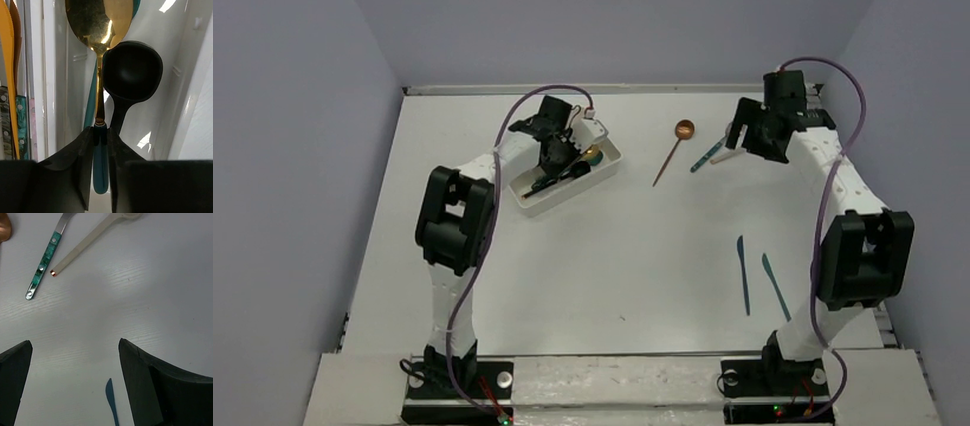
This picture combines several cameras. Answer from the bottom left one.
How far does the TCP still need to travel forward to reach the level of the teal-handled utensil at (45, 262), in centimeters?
16.5 cm.

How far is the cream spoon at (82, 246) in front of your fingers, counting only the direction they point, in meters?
0.172 m.

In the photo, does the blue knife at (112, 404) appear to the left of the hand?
No.

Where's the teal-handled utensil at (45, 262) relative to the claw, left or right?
Left.

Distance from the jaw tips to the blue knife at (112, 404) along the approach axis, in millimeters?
8 mm.

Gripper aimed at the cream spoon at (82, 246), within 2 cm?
Yes.

